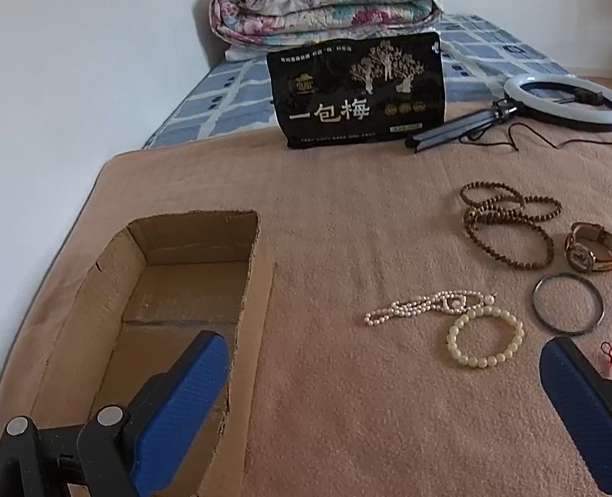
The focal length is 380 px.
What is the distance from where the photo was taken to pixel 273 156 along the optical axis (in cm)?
55.2

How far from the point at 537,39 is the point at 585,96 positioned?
47.45 inches

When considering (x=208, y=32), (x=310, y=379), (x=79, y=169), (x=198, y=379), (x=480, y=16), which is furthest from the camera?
(x=480, y=16)

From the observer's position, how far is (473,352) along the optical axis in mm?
267

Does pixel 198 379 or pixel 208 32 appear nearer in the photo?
pixel 198 379

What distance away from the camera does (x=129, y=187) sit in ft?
1.865

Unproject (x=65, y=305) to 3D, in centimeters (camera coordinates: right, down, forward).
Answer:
(-30.3, 7.2, 39.9)

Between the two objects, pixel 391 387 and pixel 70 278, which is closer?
pixel 391 387

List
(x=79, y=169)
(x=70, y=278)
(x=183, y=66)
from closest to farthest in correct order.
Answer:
(x=70, y=278) → (x=79, y=169) → (x=183, y=66)

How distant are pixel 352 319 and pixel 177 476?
19.7cm

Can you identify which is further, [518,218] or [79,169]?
[79,169]

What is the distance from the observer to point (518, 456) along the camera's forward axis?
198 millimetres

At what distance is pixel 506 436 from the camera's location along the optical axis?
8.34 inches

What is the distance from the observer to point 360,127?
51.6cm

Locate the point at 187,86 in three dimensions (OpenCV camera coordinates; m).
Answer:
(-0.356, -0.448, 0.978)

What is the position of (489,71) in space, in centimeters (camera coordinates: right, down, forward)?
(40.9, -41.2, 73.0)

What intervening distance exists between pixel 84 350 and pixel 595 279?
48.2cm

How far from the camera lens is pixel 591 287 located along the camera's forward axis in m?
0.273

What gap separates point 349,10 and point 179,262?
98.6 cm

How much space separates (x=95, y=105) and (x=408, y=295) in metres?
0.634

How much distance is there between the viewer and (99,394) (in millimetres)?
300

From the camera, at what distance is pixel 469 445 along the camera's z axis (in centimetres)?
21.5

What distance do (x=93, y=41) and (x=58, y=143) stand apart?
0.221m
